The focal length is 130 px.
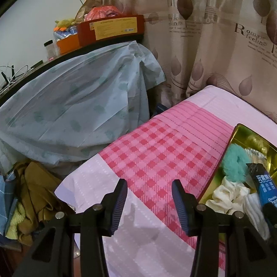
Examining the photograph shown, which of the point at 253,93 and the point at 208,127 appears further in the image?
the point at 253,93

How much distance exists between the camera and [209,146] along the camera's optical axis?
25.0 cm

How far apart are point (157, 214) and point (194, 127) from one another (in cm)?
21.4

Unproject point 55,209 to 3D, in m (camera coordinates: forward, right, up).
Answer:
(0.426, -0.371, -0.297)

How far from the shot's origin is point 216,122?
301mm

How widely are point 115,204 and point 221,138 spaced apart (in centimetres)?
28.2

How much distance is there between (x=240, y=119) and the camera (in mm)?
301

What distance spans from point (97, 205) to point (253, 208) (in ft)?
0.630

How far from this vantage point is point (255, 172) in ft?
0.471

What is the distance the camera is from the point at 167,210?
0.176 m

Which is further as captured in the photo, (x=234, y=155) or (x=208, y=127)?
(x=208, y=127)

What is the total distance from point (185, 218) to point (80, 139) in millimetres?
658

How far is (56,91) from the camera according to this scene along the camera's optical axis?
0.470m

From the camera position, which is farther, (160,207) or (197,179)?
(197,179)

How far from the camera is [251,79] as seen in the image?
0.997 feet

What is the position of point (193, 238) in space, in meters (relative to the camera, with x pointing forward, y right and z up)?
(0.137, 0.077, -0.146)

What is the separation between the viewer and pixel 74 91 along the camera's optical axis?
0.532 m
